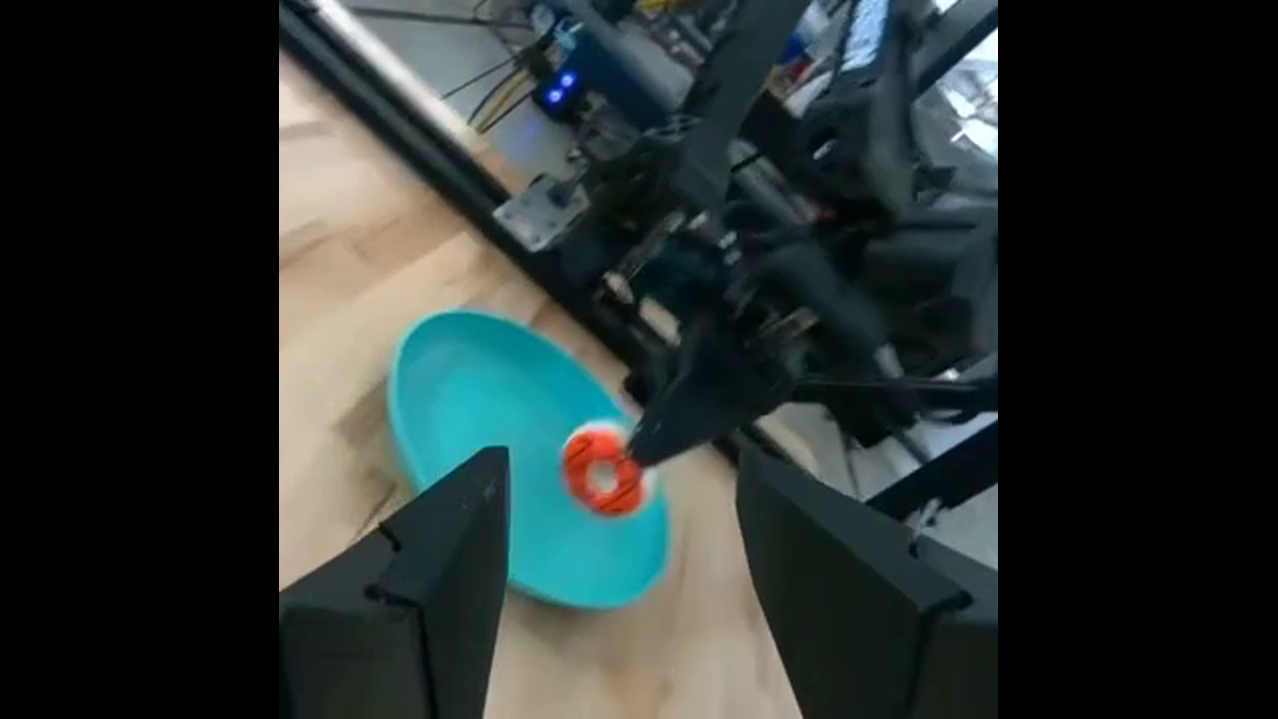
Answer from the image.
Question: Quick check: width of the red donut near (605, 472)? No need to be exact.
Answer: 0.04 metres

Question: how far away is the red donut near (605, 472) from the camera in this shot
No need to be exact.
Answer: 0.33 metres

